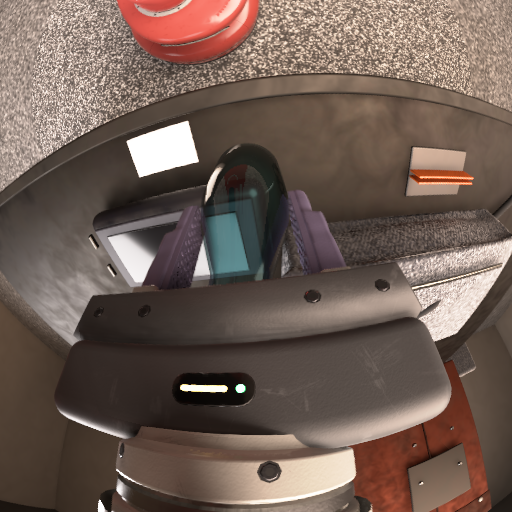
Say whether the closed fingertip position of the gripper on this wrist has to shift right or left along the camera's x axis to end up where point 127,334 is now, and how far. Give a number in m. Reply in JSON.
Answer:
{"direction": "left", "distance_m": 0.031}

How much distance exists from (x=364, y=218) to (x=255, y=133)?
0.661 feet

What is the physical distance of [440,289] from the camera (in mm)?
288

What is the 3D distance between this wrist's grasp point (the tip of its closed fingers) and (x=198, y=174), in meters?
0.162

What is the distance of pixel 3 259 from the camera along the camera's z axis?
0.361m

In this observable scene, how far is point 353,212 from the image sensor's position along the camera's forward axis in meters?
0.316

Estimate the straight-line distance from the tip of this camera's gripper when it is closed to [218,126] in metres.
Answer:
0.154

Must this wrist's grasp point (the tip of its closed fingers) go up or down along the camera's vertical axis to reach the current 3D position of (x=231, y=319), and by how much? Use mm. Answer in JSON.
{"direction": "down", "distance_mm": 46}

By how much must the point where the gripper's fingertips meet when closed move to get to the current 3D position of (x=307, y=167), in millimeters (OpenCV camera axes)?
(72, -82, 124)

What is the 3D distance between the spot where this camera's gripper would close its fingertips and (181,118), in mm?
172

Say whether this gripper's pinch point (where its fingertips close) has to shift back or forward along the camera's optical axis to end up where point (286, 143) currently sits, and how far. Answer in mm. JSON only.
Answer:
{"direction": "forward", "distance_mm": 104}

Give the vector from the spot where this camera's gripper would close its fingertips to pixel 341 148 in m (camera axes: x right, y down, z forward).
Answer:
(0.114, -0.104, 0.105)

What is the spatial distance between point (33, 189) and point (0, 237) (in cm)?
25.2

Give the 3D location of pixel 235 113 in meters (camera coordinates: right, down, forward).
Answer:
(-0.023, -0.162, 0.229)

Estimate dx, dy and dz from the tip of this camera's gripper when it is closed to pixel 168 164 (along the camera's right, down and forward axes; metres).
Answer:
(-0.103, -0.086, 0.114)

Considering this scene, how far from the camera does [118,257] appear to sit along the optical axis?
308 millimetres

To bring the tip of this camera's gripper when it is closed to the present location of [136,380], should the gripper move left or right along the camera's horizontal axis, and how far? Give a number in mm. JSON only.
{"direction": "left", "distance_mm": 22}

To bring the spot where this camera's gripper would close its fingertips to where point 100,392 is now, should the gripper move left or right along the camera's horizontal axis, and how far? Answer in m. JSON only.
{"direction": "left", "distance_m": 0.033}

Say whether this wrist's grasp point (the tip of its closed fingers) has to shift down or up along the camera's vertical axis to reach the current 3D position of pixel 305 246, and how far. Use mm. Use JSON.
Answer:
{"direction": "down", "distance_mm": 26}

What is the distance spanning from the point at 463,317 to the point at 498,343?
178.15 inches
